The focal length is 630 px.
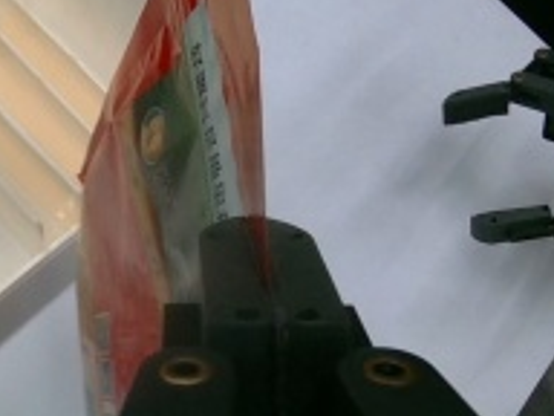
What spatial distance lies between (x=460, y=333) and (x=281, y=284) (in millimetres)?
360

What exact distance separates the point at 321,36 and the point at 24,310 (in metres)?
0.291

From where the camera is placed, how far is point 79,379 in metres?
0.319

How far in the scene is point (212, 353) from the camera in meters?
0.075

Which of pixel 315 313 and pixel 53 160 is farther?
pixel 53 160

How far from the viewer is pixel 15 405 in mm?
302

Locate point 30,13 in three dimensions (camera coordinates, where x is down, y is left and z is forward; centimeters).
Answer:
(-10.2, 12.9, 31.7)

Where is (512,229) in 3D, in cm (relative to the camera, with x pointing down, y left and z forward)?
(1.3, -12.9, 36.8)

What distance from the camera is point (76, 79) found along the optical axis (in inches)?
12.51

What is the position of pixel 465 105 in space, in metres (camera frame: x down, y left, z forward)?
(-0.064, -0.116, 0.415)

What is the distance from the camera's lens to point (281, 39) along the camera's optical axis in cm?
46.1

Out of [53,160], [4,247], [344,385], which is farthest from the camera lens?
[4,247]

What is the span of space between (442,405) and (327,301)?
0.93 inches

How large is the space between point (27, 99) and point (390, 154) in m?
0.255

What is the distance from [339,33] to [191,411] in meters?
0.449

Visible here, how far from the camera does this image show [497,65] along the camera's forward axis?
0.534 metres

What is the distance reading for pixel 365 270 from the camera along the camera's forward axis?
41.5cm

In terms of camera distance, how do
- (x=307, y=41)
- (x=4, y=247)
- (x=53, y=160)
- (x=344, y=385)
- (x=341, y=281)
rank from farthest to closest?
(x=307, y=41) > (x=341, y=281) > (x=4, y=247) > (x=53, y=160) > (x=344, y=385)

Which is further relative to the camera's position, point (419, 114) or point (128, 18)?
point (419, 114)

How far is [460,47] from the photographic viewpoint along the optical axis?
1.725 ft

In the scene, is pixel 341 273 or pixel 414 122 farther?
pixel 414 122

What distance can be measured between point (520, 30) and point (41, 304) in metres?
0.453

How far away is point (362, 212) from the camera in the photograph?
0.431 m
